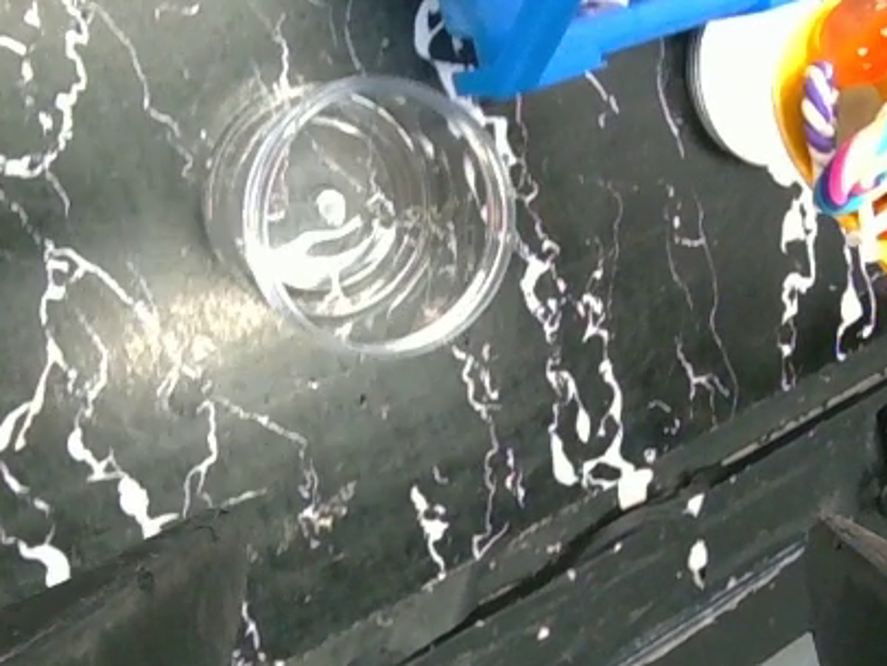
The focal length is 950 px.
**What is the depth value of the jar at x=357, y=215? In m, please.**
0.336 m.

**Can I get the width of the jar at x=357, y=215? In m, please.**
0.113 m.

